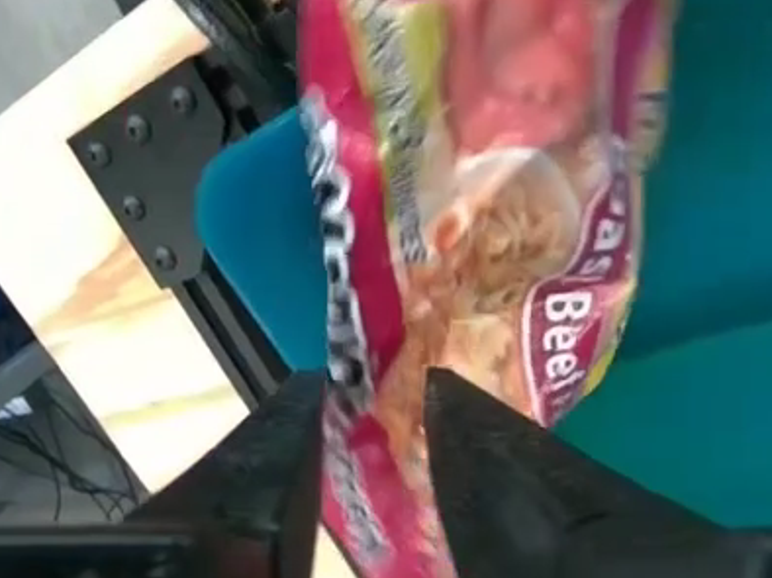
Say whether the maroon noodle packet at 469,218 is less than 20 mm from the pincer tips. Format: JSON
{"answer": false}

